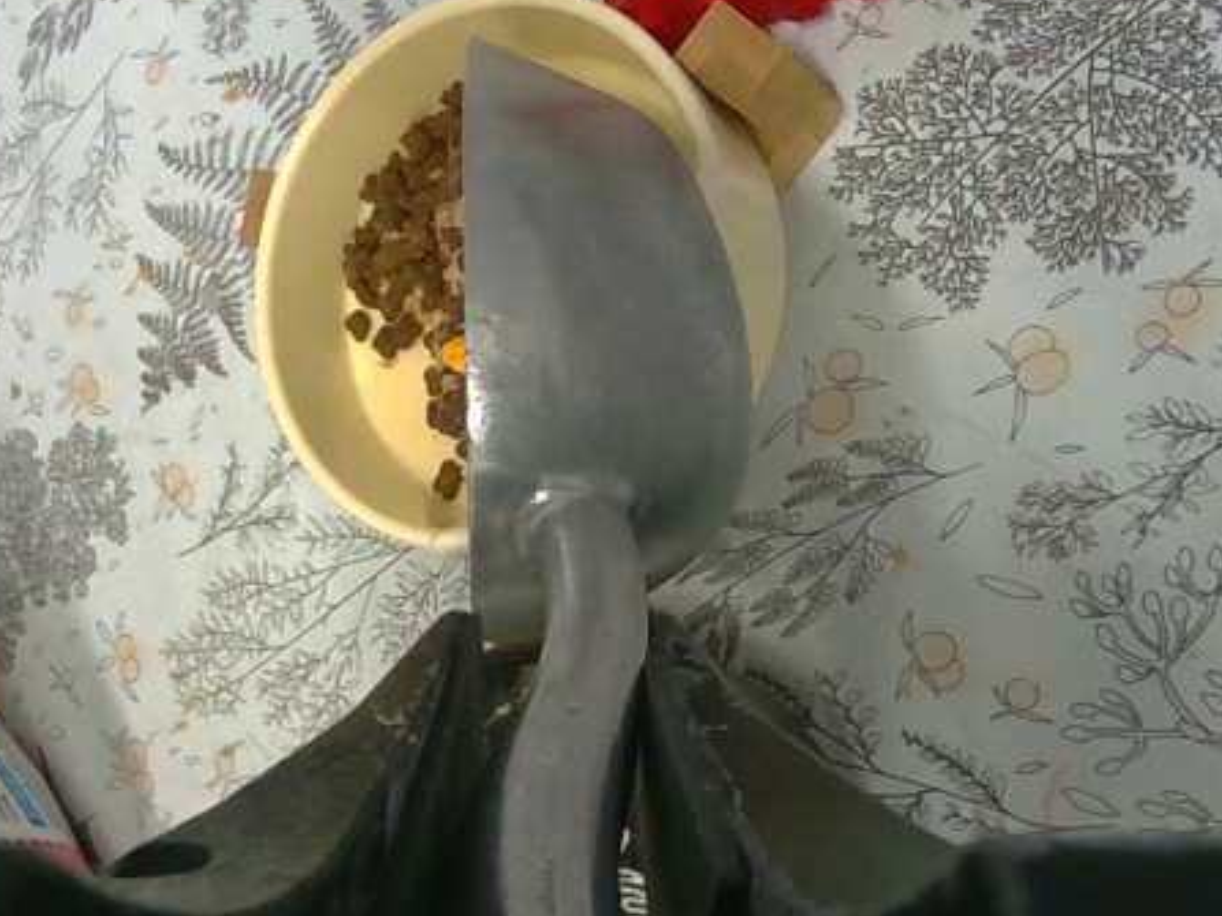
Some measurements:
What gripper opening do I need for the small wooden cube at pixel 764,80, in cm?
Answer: 1.8 cm
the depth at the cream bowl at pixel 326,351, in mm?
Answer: 308 mm
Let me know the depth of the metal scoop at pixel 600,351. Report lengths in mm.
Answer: 148 mm
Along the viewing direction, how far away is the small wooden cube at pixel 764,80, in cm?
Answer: 24.2 cm
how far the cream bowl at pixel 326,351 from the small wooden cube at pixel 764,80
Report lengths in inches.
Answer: 5.2 in
